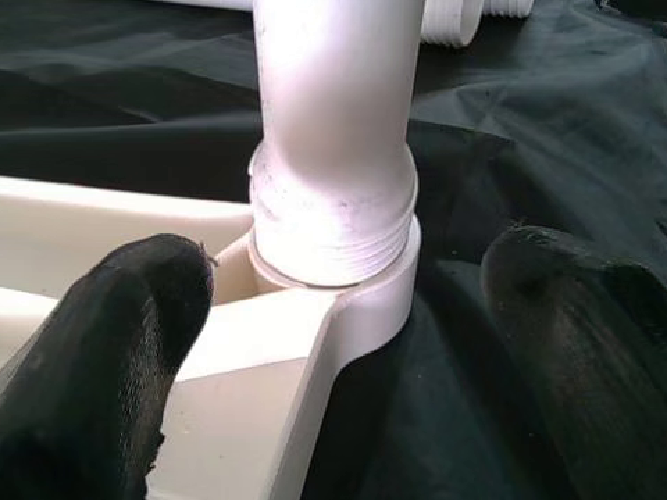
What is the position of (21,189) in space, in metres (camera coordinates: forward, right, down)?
(0.211, -0.122, -0.024)

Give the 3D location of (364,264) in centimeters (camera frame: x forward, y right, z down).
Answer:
(15.9, 0.9, 0.4)

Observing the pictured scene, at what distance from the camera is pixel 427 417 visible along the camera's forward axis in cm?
17.0

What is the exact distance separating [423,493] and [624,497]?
0.306ft

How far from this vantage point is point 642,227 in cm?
22.5

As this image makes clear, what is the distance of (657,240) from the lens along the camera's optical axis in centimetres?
22.1

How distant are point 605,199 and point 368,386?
13.1cm

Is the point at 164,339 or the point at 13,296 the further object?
the point at 13,296

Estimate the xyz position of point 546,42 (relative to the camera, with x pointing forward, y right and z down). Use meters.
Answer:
(0.335, 0.127, -0.124)

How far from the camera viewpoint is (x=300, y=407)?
15.1 cm

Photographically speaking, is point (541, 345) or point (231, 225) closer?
point (541, 345)

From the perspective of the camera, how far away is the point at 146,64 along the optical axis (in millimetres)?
335

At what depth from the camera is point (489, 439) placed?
16.5 centimetres

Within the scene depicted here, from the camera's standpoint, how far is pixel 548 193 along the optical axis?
0.236m

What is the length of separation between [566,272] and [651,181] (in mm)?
197

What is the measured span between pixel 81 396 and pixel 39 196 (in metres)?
0.176

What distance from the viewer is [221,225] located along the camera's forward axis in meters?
0.196

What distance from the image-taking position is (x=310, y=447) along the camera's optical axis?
160 mm

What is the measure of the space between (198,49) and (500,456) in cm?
29.2

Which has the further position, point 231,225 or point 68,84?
point 68,84

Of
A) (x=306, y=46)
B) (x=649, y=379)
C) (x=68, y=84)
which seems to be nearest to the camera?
(x=649, y=379)

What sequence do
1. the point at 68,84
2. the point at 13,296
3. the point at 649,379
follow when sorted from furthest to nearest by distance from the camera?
the point at 68,84 > the point at 13,296 > the point at 649,379

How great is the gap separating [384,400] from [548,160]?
13.5 cm
